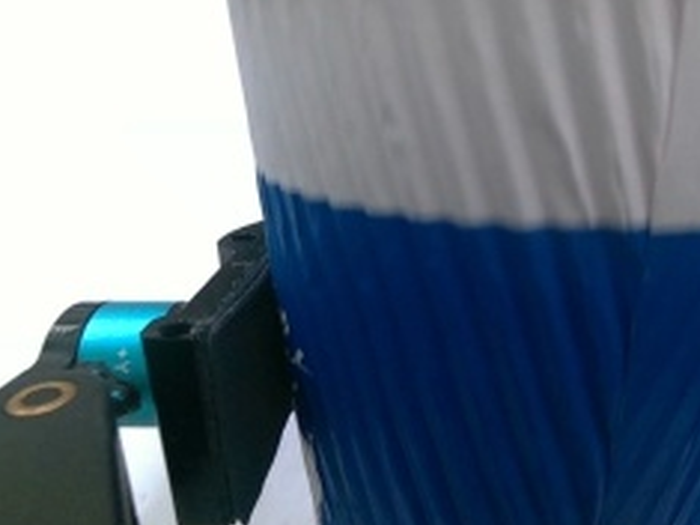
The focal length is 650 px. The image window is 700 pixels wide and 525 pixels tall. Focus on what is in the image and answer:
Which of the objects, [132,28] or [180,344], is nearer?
[180,344]

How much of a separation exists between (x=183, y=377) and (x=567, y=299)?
0.141 feet

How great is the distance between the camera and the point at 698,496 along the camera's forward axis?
0.068 m

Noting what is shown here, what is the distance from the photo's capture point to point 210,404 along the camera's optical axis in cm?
7.6

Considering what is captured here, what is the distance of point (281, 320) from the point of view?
0.087 meters

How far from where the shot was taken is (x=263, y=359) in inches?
3.34

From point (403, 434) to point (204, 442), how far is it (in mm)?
24

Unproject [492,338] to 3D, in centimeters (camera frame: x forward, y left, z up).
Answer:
(5.9, -1.3, -0.7)

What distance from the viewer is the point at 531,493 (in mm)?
64

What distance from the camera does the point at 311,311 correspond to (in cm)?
7.4

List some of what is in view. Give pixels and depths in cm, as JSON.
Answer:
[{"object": "close cup", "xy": [555, 269], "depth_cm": 5.5}]

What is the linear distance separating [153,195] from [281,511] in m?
0.109

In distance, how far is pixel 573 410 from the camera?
5.9 centimetres

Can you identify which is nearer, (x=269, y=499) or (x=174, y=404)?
(x=174, y=404)

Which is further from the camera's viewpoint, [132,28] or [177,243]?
[132,28]

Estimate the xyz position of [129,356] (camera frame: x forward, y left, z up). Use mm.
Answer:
(81, 25, -11)

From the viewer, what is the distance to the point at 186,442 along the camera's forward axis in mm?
78
